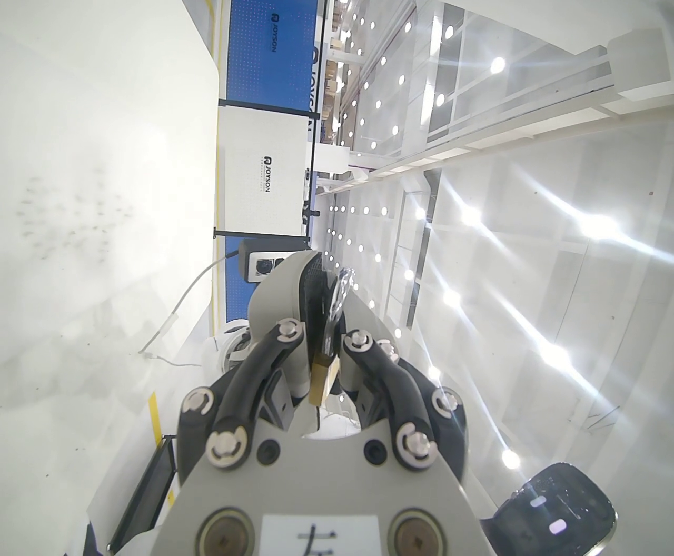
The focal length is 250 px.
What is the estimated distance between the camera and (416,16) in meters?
5.789

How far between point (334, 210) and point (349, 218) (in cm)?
68.9

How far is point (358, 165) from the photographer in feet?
25.772

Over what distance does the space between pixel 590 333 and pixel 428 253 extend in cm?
370.1

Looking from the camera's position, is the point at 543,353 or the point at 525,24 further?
the point at 543,353

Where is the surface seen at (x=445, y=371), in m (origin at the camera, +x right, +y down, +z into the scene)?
(3.196, 2.530, 6.714)

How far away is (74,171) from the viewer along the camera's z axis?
0.195 m

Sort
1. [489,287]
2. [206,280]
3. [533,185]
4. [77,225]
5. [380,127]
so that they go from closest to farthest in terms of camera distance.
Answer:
[77,225]
[206,280]
[533,185]
[489,287]
[380,127]

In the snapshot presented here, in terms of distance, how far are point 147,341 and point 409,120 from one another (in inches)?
304.34

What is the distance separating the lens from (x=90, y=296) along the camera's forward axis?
0.765ft

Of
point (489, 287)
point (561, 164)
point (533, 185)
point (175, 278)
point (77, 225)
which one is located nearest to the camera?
point (77, 225)

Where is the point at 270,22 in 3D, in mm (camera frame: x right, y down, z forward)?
(-627, -2825, 2596)

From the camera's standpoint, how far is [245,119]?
2.880 meters

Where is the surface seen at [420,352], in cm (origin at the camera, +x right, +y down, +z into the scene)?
(276.2, 220.0, 743.1)

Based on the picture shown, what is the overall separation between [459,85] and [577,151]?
2.751 meters

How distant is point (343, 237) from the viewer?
33.355ft

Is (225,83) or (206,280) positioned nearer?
(206,280)

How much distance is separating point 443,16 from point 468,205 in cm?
430.4

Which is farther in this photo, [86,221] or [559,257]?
[559,257]

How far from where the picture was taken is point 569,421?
4.331 metres

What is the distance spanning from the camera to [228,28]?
8.389 feet

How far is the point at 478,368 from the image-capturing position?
5901 mm

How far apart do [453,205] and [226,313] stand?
18.283 ft
